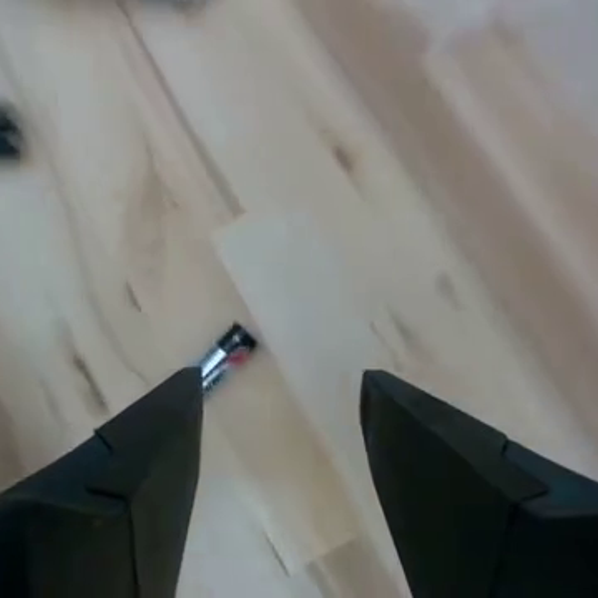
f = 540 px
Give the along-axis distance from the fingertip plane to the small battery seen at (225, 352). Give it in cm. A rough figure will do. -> 12cm
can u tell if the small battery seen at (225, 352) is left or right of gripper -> left
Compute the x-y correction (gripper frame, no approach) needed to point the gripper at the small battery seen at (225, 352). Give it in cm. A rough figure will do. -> left: 2cm; down: 5cm
